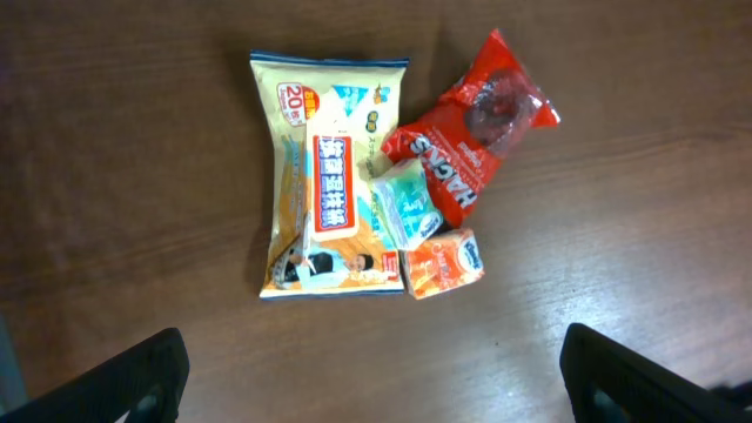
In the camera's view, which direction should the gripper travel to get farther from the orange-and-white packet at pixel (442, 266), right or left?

left

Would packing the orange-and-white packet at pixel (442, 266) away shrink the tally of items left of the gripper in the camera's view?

no

